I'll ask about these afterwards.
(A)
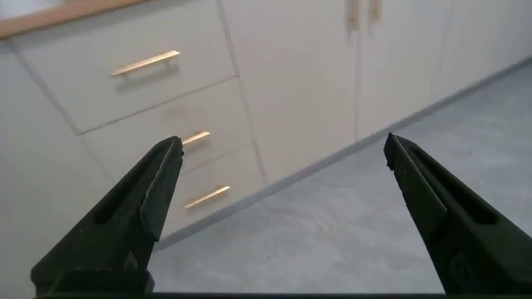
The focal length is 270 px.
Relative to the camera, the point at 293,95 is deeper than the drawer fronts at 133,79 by 9.8 inches.
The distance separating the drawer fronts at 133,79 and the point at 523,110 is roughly 61.0 inches.
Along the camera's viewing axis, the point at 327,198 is 39.5 inches out.
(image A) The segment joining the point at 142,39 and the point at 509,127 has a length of 55.1 inches.
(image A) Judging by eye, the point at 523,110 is 46.5 inches from the camera.
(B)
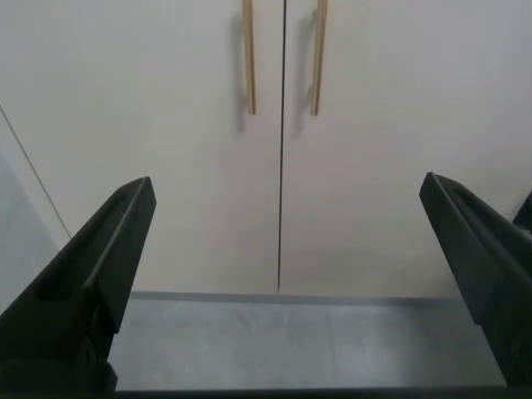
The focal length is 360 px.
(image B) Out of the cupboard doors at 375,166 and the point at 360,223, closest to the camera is the cupboard doors at 375,166.
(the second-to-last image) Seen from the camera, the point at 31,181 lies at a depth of 25.0 inches.
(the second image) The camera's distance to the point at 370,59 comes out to 17.0 inches.
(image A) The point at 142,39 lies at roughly 22.9 inches from the camera.
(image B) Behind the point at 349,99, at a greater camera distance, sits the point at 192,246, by 8.0 inches.
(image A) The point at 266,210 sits 39.7 inches from the camera.
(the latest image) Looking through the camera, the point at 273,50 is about 16.6 inches away.
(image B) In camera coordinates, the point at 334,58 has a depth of 16.9 inches.
